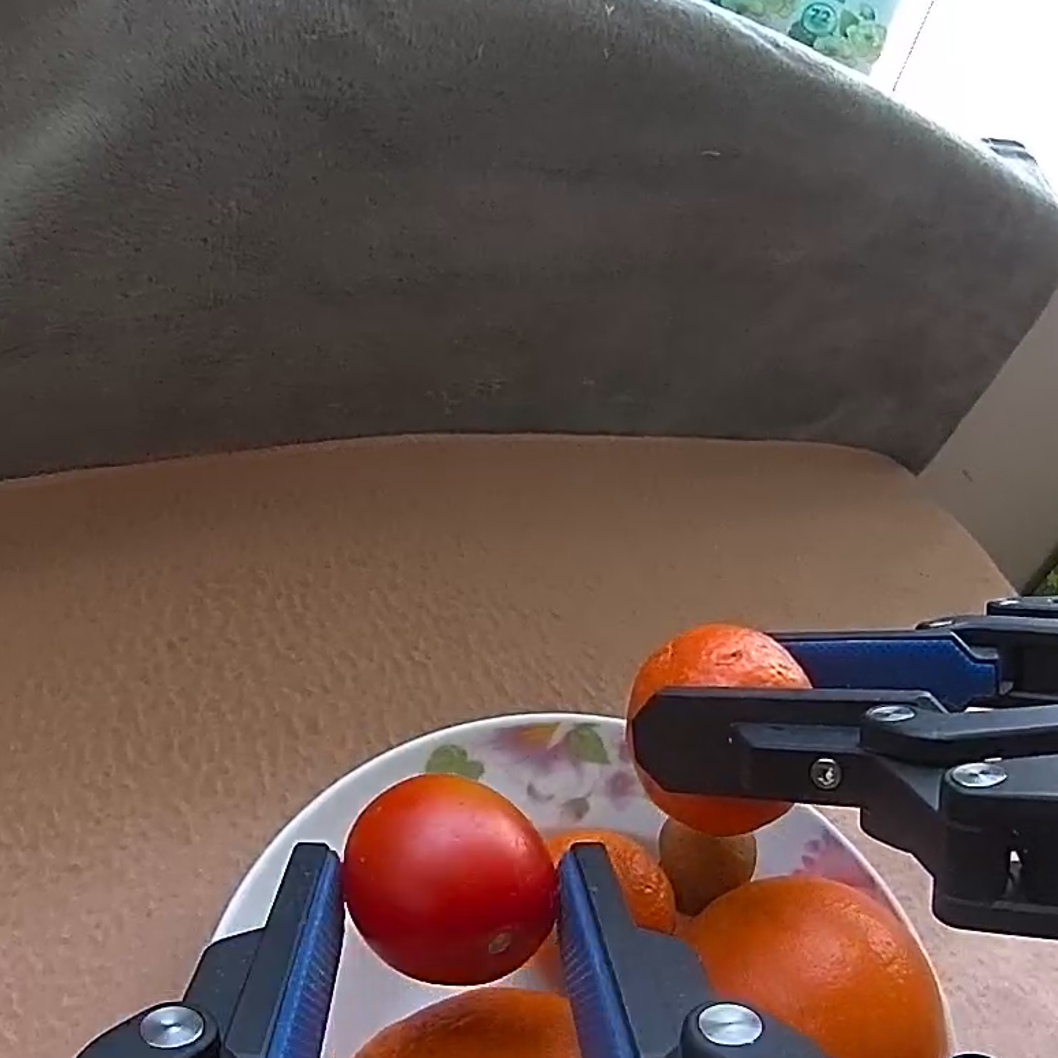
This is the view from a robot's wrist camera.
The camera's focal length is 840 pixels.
1. Suppose a coordinate system puts the grey blanket roll at a higher x than the tomato @ [448, 875]. Toward which image side, right or left, does x increase?
left
2. To approach the grey blanket roll, should a gripper at the image's centre head right or left in the picture?
left
3. With one ping from a sonar on the camera, would it pick up the echo off the tomato @ [448, 875] after the one off the grey blanket roll?
no
